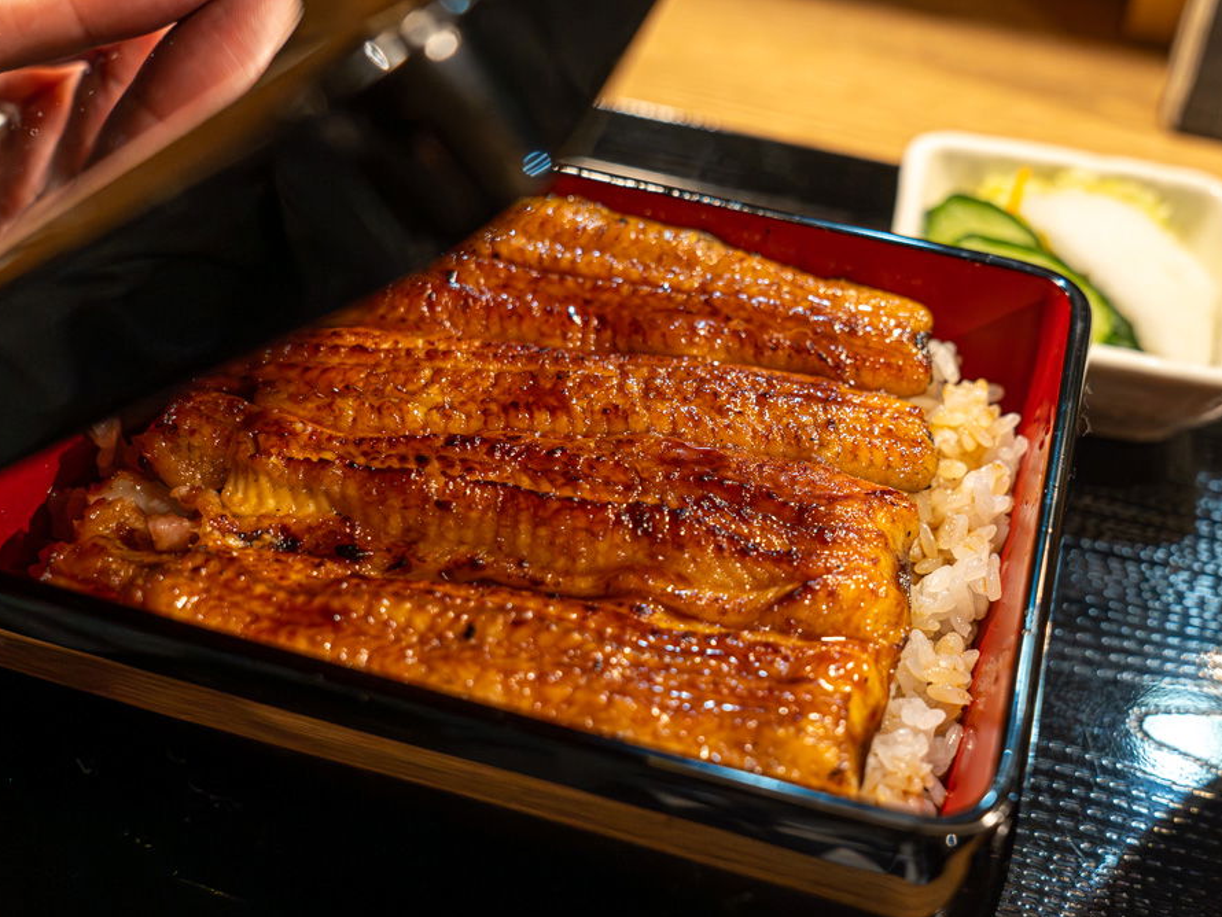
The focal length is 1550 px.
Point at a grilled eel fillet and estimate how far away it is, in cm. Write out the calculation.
Location: (532, 652)
Edges: (50, 553), (873, 725)
Apparent span = √((873 − 50)² + (725 − 553)²) = 841 px
Actual span ≈ 12.5 cm
Depth = focal length × actual span / apparent span = 1550 × 12.5 / 841 = 23.0 cm
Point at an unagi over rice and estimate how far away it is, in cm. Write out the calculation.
Location: (597, 500)
Edges: (109, 460), (998, 538)
Apparent span = √((998 − 109)² + (538 − 460)²) = 892 px
Actual span ≈ 14.6 cm
Depth = focal length × actual span / apparent span = 1550 × 14.6 / 892 = 25.4 cm
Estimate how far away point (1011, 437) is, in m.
0.284
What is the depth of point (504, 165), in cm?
21.2
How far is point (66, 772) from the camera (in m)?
0.254
